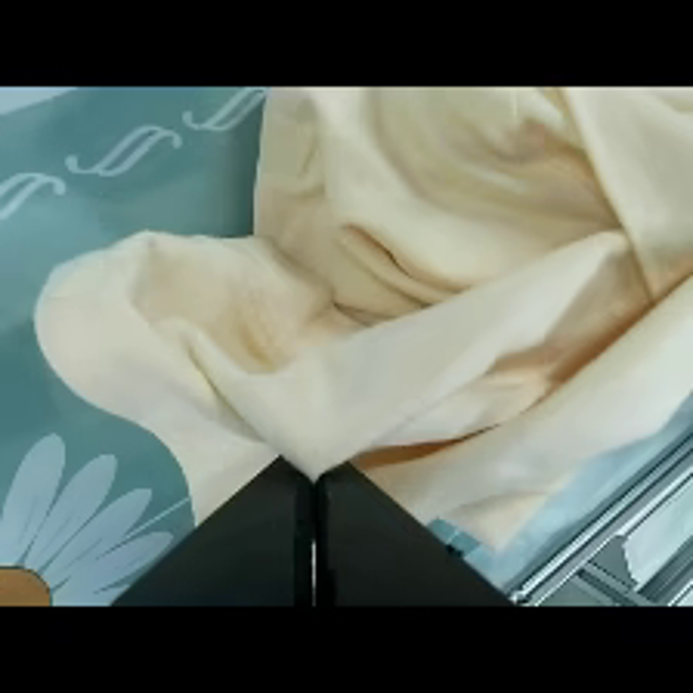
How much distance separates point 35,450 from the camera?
0.690 ft

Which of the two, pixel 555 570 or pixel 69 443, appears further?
pixel 555 570

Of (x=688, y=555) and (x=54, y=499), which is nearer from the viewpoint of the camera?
(x=54, y=499)

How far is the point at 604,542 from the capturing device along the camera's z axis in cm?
43.4

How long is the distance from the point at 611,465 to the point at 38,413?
33.5 cm

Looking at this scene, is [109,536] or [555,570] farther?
[555,570]

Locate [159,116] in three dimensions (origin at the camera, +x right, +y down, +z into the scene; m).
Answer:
(-0.044, -0.065, 0.200)

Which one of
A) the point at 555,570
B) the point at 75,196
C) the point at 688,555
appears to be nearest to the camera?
the point at 75,196

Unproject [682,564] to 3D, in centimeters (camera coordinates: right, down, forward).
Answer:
(26.8, 15.4, 55.4)

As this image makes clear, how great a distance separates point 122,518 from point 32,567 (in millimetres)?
30

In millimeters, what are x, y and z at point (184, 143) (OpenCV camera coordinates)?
(-39, -60, 207)

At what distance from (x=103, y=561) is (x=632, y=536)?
0.368 meters

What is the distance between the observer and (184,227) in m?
0.215

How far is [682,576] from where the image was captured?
553 mm

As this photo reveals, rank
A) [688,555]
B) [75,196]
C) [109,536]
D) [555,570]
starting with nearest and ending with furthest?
1. [75,196]
2. [109,536]
3. [555,570]
4. [688,555]

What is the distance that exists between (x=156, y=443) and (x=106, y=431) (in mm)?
18

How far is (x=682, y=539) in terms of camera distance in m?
0.545

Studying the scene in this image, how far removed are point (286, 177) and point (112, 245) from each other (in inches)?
2.03

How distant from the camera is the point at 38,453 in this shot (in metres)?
0.211

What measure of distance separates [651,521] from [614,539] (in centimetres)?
5.9

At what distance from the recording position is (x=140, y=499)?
23.8 cm

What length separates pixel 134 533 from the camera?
0.242m

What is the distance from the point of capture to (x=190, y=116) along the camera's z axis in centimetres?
20.6
